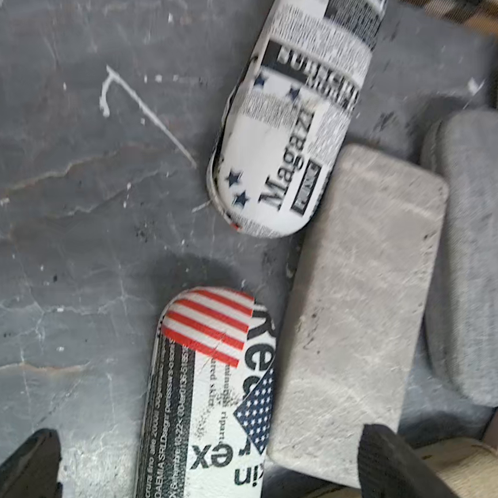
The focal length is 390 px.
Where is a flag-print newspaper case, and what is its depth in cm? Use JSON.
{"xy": [207, 412], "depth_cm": 17.6}
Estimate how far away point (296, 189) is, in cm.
20.1
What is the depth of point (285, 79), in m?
0.198
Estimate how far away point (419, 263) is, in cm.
20.7
